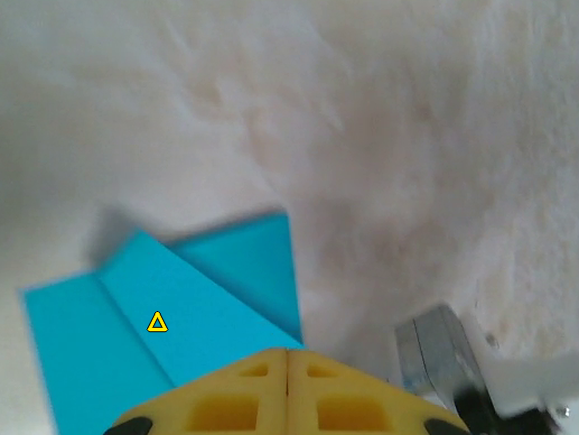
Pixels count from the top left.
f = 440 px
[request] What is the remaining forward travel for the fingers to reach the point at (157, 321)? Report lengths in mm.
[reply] 41
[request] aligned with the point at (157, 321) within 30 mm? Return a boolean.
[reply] false
